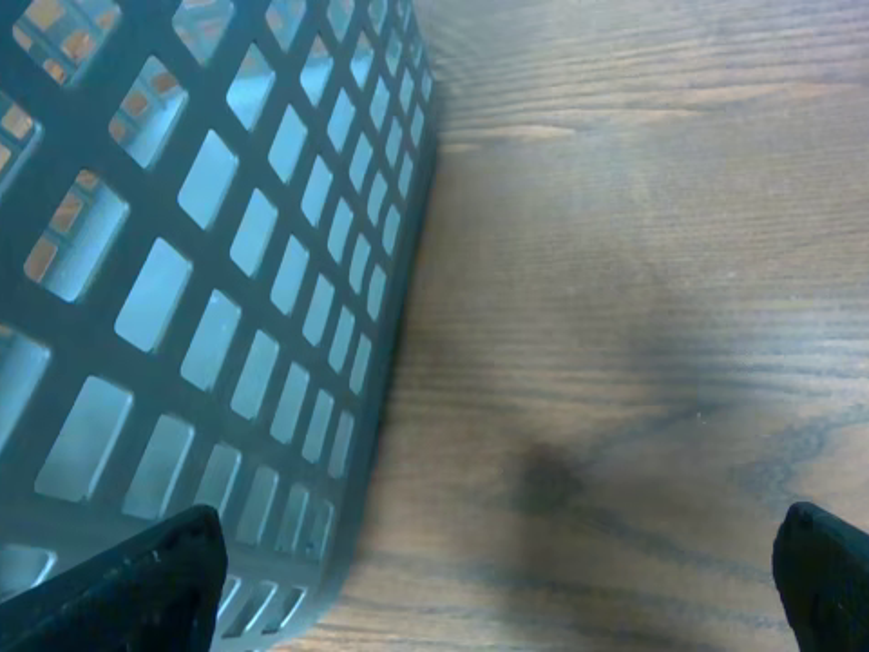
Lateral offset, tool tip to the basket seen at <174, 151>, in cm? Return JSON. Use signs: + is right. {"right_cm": -7.5}
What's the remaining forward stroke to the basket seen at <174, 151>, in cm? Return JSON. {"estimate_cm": 7.0}
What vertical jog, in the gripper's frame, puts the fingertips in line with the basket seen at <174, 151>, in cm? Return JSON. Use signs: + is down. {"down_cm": -4.9}
